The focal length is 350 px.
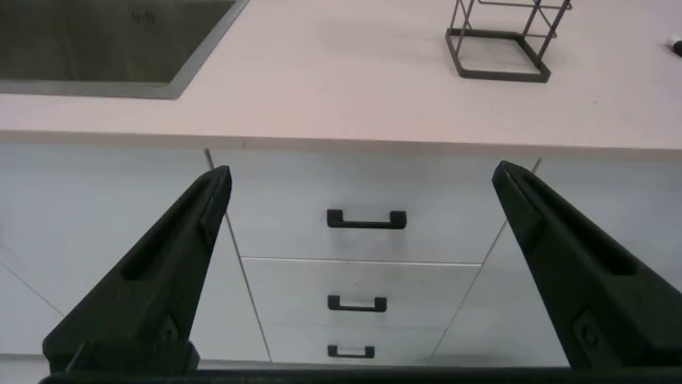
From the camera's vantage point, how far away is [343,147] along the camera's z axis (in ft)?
1.138

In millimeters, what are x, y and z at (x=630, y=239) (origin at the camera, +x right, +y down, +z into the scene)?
(401, 58, 476)

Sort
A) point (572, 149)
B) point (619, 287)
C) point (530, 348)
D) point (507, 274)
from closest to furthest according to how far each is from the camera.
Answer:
point (619, 287) < point (572, 149) < point (507, 274) < point (530, 348)

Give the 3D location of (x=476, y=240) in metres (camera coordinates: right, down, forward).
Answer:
(0.188, 0.059, 0.477)

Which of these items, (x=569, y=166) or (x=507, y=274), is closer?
(x=569, y=166)

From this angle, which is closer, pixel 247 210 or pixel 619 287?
pixel 619 287

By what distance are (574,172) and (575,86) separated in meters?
0.134

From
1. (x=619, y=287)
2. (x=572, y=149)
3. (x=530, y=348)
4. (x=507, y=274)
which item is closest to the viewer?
(x=619, y=287)

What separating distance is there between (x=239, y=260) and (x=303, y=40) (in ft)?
1.132

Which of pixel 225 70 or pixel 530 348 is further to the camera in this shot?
pixel 530 348

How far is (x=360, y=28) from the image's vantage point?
1.874 feet

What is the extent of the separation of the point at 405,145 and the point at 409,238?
17.0 cm

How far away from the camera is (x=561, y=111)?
39.7 centimetres

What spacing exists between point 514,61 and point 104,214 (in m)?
0.589

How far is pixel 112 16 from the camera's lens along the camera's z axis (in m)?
0.669

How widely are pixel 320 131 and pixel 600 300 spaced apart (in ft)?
0.971

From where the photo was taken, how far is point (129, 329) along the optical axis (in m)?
0.067

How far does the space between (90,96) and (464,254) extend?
1.676 ft

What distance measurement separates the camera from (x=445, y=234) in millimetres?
466

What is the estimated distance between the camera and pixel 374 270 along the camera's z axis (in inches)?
20.93

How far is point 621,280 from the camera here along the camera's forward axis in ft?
0.258

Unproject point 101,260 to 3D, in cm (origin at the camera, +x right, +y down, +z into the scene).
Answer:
(-35.6, 9.4, 51.7)

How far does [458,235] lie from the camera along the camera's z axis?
468 mm
